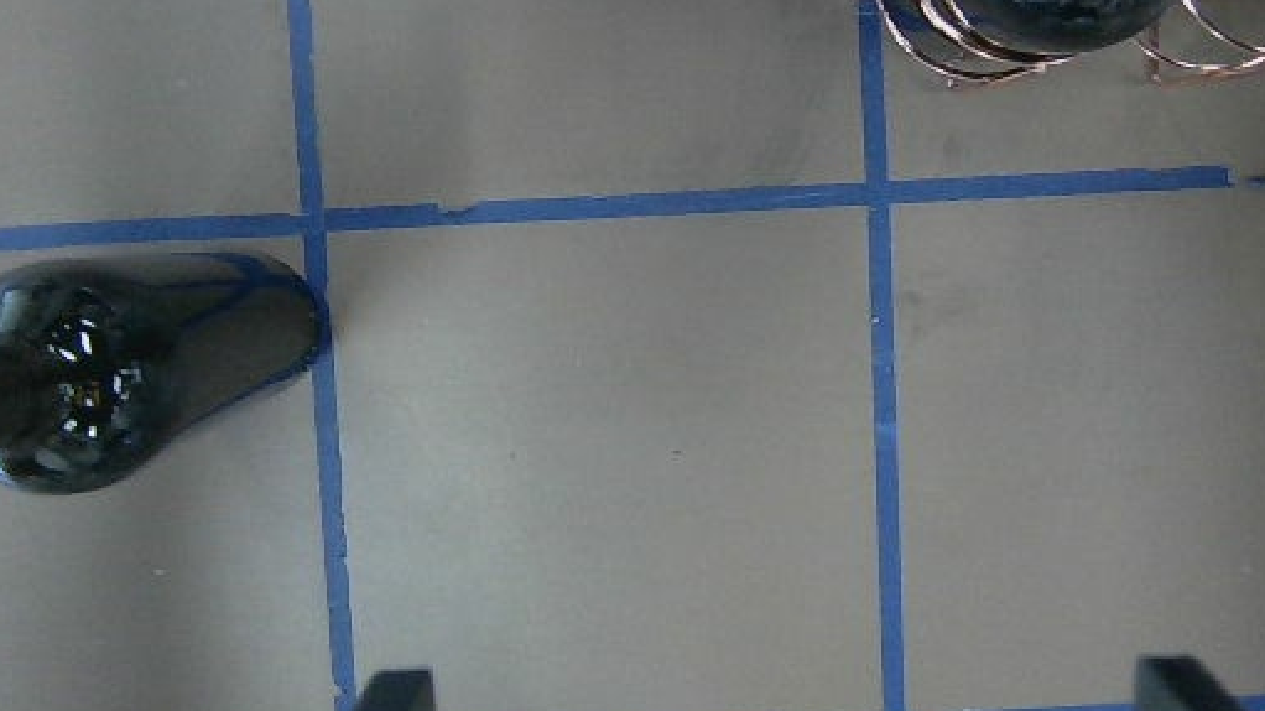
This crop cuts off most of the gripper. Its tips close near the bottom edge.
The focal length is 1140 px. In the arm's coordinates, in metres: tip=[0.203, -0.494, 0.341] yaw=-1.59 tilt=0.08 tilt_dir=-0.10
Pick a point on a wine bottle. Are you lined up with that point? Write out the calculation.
Wine bottle: pixel (73, 365)
Spot straight below the gripper: (717, 386)
Offset right in the image ≈ -0.189 m
Offset up in the image ≈ 0.030 m
Image right, in the arm's axes = (cos(yaw), sin(yaw)) = (cos(-1.59), sin(-1.59)) = (-0.019, -1.000)
Image up, in the arm's axes = (-sin(yaw), cos(yaw)) = (1.000, -0.019)
Move = offset right * image right + offset up * image up = -0.189 * (-0.019, -1.000) + 0.030 * (1.000, -0.019) = (0.034, 0.188) m
Goal = tip + move = (0.203, -0.494) + (0.034, 0.188) = (0.237, -0.306) m
Length of the move = sqrt(0.034^2 + 0.188^2) = 0.191 m
Lined up (within 0.02 m)? 0.191 >= 0.02, so no
